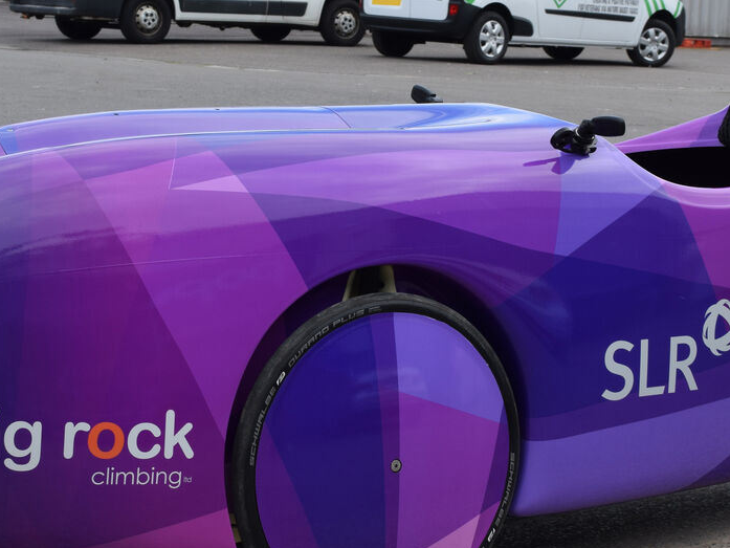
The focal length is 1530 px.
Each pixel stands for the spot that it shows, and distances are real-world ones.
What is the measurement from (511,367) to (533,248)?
25 centimetres

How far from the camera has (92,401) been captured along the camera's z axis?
2780 mm

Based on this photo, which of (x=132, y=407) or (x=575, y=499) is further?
(x=575, y=499)

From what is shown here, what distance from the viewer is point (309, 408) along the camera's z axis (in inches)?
114

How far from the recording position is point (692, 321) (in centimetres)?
338

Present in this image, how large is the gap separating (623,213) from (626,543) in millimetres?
899

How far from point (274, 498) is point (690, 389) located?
1.05 m

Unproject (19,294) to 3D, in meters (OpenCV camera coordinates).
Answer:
(-0.62, 0.04, 2.72)

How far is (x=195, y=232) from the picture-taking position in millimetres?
2836

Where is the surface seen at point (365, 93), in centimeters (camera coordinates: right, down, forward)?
(0, -159, 1345)

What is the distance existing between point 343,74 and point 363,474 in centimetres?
1298

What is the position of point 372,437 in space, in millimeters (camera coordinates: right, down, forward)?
(14, 318, 2964)

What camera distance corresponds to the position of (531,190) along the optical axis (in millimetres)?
3173

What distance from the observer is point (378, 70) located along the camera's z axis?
16.9m

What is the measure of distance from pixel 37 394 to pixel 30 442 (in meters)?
0.09

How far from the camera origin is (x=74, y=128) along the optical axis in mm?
3217

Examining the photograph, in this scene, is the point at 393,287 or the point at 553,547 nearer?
the point at 393,287

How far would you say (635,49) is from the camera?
21233 millimetres

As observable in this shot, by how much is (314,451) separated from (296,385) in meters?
0.13

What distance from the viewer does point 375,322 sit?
2952 millimetres

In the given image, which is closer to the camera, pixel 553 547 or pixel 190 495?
pixel 190 495
